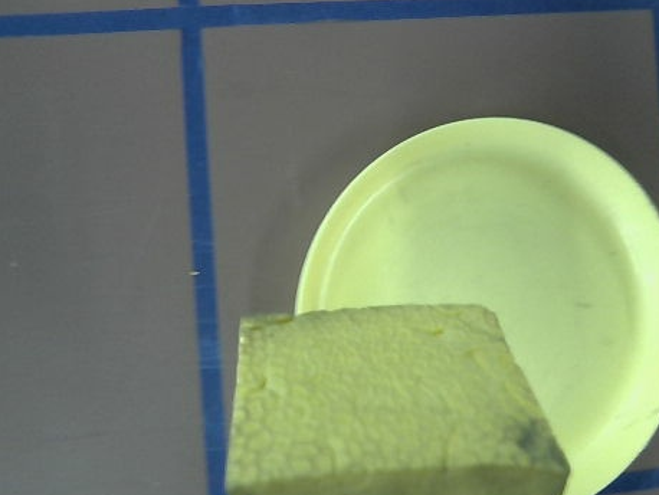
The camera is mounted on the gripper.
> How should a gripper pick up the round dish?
Pinch it by the rim
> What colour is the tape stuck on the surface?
The tape is blue.
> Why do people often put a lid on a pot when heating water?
A lid keeps the heat in, so the water boils sooner.
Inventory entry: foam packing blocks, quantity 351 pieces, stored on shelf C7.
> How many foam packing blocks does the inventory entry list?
The entry lists 351 pieces.
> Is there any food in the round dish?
No, it looks empty
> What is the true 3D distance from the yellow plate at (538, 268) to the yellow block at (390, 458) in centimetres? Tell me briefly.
Looks like 23.0 cm.
